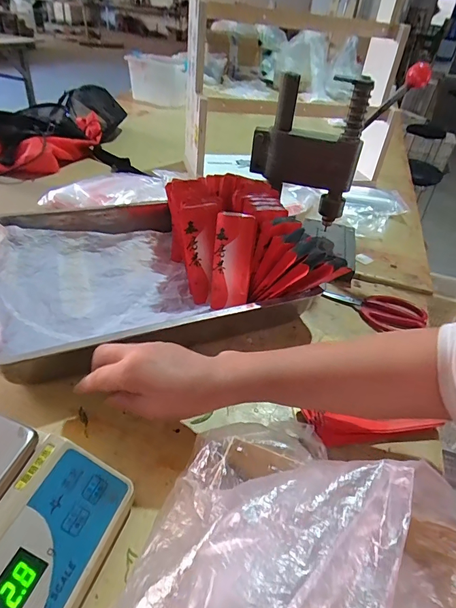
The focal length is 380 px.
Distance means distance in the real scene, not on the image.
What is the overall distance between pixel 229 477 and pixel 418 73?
2.235ft

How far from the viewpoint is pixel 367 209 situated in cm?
93.7

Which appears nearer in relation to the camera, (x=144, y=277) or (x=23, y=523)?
(x=23, y=523)

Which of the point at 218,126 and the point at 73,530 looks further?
the point at 218,126

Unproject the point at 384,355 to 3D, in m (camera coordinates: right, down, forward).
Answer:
(0.143, 0.047, 0.345)

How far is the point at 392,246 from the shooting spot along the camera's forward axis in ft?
2.682

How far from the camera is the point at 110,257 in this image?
634mm

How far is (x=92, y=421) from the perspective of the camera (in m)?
0.410

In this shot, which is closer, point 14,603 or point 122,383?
point 14,603

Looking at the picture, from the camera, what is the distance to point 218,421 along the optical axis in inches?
16.96

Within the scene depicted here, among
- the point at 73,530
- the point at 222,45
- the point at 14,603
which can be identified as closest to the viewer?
the point at 14,603

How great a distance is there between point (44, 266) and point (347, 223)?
664 millimetres

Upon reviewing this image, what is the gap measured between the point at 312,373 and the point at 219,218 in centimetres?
25.8

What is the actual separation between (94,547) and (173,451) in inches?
4.55

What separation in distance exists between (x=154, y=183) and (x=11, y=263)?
0.361 meters

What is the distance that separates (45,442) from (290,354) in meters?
0.233

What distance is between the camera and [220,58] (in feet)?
7.443

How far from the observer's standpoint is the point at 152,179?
0.839 m

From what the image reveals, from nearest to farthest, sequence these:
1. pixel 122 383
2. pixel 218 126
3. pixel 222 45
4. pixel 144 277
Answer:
pixel 122 383
pixel 144 277
pixel 218 126
pixel 222 45

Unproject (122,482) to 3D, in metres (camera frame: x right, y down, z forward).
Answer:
(-0.092, 0.156, 0.330)

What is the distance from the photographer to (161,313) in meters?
0.546

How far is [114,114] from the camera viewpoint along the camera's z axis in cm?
130.2

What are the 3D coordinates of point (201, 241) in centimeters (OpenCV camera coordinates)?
(-3.8, -9.1, 54.4)
